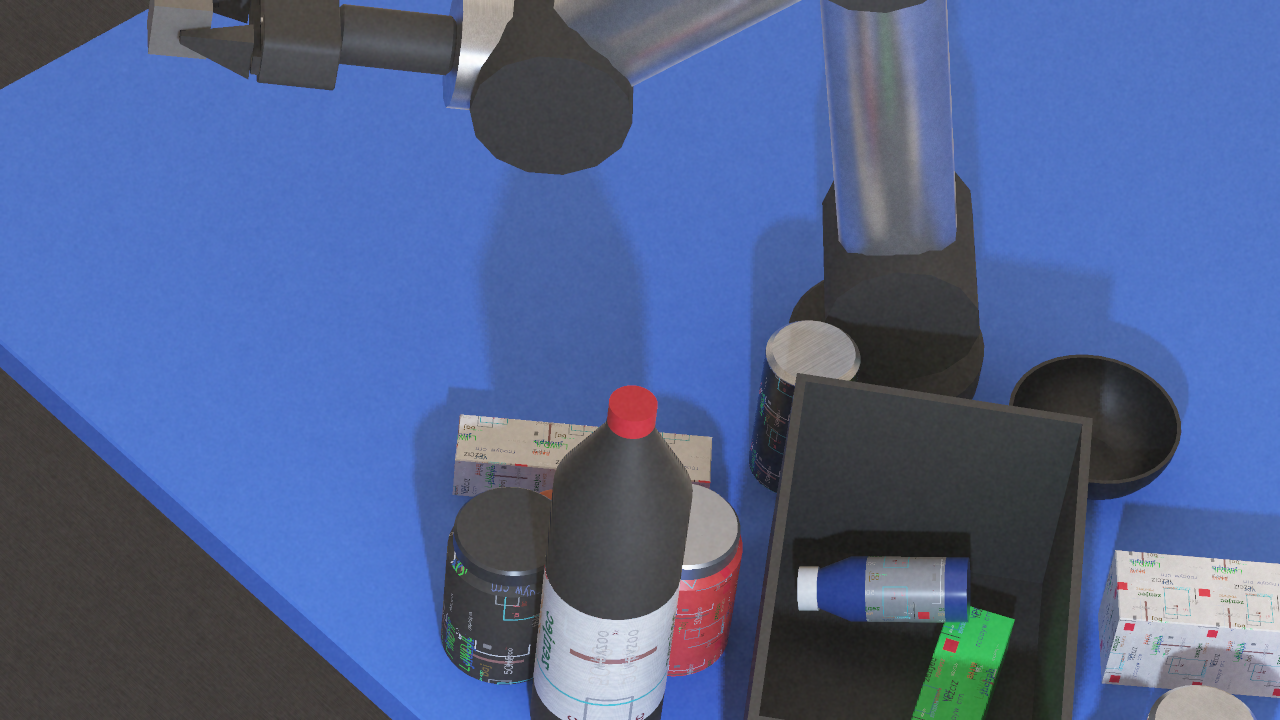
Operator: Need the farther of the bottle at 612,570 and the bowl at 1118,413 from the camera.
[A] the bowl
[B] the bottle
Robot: A
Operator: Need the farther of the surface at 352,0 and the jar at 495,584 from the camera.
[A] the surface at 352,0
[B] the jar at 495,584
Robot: A
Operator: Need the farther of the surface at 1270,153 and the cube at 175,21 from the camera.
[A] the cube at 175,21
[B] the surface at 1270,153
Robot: B
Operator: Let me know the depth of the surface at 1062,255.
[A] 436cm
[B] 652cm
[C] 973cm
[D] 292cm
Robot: D
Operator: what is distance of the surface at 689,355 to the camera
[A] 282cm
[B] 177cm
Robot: A
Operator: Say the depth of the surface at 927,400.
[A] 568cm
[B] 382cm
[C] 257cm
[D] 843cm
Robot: C
